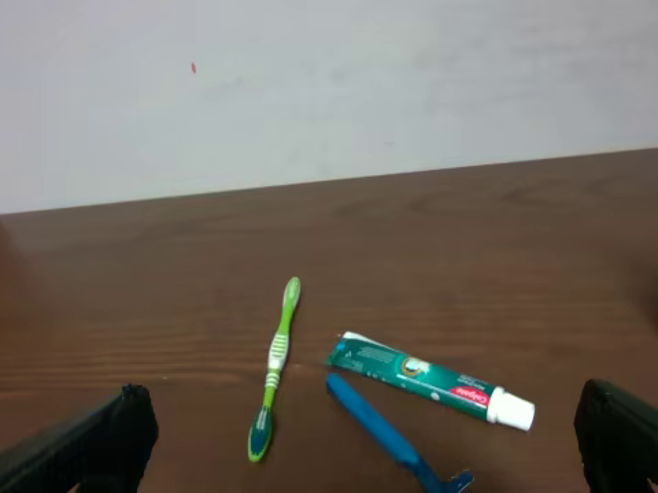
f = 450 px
(1) What is the longest measurement of the teal toothpaste tube at [361, 355]?
Solution: 5.5 inches
(2) The blue razor at [376, 425] and the teal toothpaste tube at [361, 355]: which one is nearer to the camera?
Solution: the blue razor
(3) Estimate, in the real 3D scene, the distance from the blue razor at [376, 425] to the teal toothpaste tube at [361, 355].
Solution: 2.4 inches
(4) Looking at the teal toothpaste tube at [361, 355], how wide is it?
Solution: 0.9 inches
